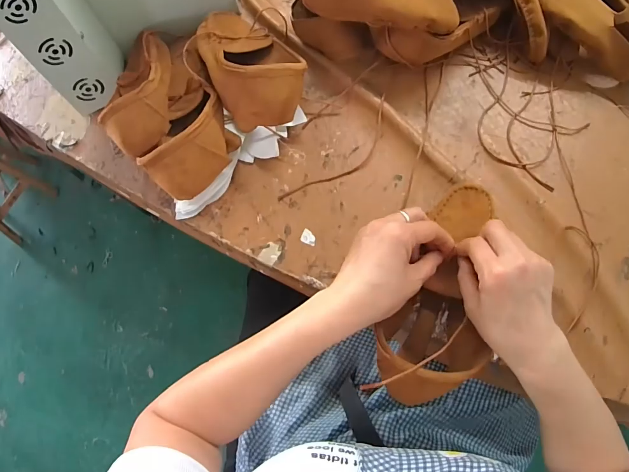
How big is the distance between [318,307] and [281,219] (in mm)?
148

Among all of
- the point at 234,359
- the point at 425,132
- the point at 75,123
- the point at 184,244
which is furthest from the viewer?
the point at 184,244

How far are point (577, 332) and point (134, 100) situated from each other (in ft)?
1.865

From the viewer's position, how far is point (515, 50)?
460 mm

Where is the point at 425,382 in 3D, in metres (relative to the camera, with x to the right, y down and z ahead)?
(0.100, 0.133, 0.324)

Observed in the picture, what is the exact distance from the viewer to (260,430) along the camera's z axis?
465 millimetres

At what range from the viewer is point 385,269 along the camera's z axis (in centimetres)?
32.1

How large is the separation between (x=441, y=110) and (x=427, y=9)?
5.15 inches

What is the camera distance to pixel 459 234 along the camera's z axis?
39.1 centimetres

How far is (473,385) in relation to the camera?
18.62 inches

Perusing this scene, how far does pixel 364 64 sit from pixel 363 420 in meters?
0.441

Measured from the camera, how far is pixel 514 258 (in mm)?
290

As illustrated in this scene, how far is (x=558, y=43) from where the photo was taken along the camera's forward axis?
438 millimetres

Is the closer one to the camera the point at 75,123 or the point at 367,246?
the point at 367,246

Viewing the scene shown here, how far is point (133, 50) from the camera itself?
509mm

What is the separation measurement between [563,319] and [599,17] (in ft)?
1.285

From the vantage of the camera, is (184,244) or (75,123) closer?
(75,123)

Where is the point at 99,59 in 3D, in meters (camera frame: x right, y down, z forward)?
(-0.300, -0.239, 0.445)

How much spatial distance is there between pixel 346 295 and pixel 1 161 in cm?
152.7

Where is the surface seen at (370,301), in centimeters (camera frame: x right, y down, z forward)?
(4.6, 5.4, 31.8)

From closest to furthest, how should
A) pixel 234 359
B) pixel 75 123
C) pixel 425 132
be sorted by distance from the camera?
pixel 234 359
pixel 425 132
pixel 75 123

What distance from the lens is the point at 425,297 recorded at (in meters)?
0.405
